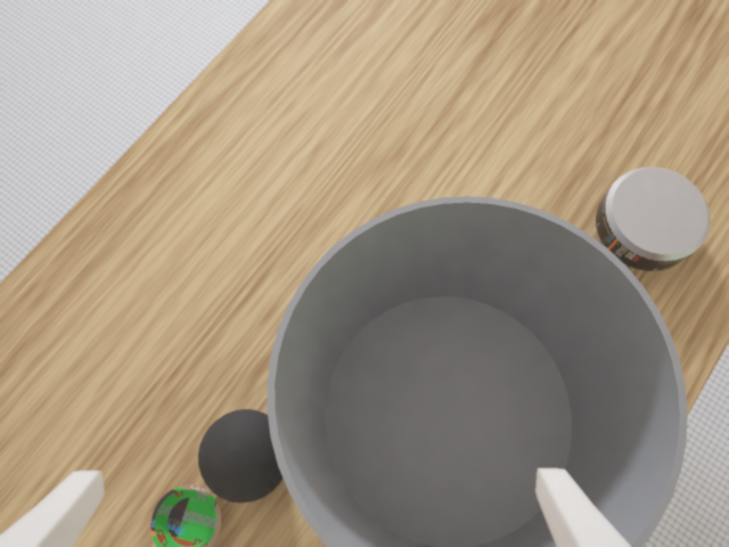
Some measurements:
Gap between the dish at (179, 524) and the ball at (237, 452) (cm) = 1.0
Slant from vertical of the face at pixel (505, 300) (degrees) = 7
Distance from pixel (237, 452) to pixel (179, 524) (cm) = 9.7
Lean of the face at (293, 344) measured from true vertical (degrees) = 5
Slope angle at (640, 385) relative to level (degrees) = 85
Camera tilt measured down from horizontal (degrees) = 71
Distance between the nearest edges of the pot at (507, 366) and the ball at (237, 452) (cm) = 1.8
